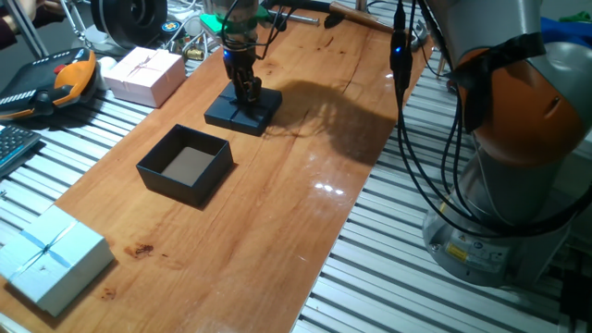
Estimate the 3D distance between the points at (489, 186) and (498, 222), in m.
0.058
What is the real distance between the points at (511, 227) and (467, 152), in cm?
13.9
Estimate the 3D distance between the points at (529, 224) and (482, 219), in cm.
6.8
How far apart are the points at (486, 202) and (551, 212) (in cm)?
10.5
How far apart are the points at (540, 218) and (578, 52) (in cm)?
25.8
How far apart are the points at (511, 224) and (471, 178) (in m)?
0.092
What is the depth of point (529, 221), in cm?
65.8
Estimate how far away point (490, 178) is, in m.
0.669
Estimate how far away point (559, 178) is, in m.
0.645
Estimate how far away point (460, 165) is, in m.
0.719
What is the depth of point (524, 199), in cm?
64.8
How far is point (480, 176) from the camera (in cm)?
67.9
